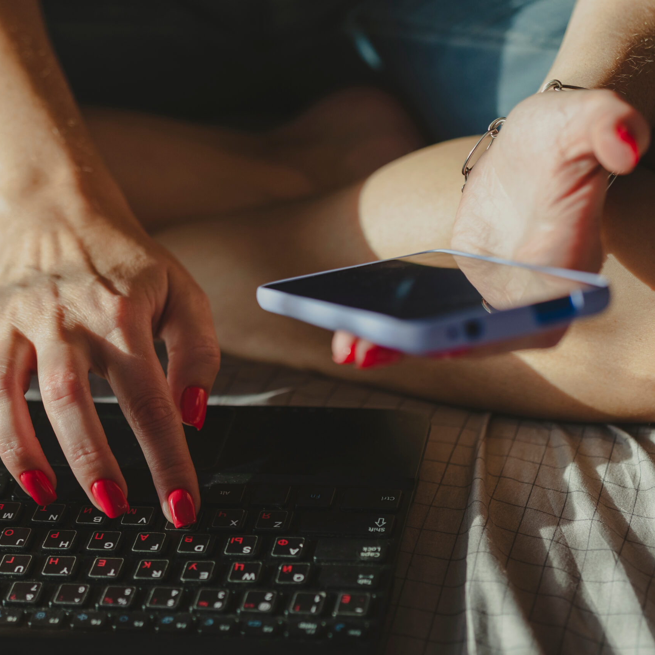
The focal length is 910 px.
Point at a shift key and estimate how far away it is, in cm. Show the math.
Pixel: (348, 523)
Endpoints: (300, 522), (393, 524)
Size in pixels = sqrt((393 - 300)**2 + (524 - 522)**2) = 93 px
Actual size ~ 4.0 cm
Distance from the camera = focal length * actual size / size in pixels = 910 * 4.0 / 93 = 39.1 cm
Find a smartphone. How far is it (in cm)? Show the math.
Pixel: (439, 299)
Endpoints: (256, 299), (607, 299)
Size in pixels = 607 - 256 = 351 px
Actual size ~ 12.9 cm
Distance from the camera = focal length * actual size / size in pixels = 910 * 12.9 / 351 = 33.4 cm
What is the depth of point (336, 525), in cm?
39.2
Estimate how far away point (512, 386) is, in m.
0.486
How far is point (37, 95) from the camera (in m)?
0.536
